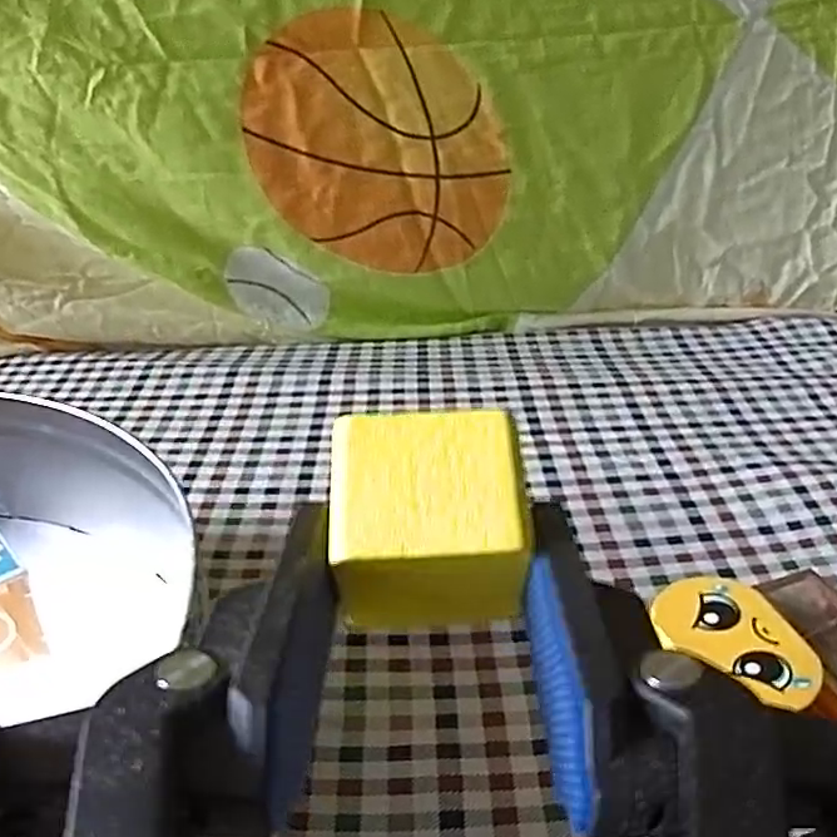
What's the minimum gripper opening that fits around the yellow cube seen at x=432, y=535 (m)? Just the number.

0.028

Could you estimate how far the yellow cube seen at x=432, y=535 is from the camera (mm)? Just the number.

104

